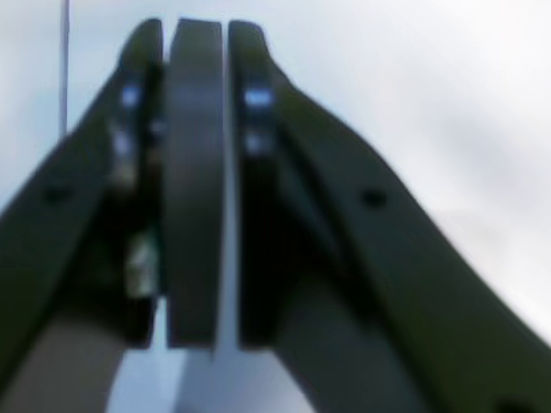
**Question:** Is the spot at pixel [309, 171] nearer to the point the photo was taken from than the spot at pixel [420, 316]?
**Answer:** No.

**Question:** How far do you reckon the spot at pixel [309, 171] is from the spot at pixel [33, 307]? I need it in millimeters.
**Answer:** 37

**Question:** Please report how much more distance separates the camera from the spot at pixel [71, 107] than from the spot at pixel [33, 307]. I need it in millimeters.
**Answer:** 99

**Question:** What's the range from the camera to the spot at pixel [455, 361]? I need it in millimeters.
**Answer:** 66

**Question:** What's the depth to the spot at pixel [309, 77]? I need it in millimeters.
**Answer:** 159

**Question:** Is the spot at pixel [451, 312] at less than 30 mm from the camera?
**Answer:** No.

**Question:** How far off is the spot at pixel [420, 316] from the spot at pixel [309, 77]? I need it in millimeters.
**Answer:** 97

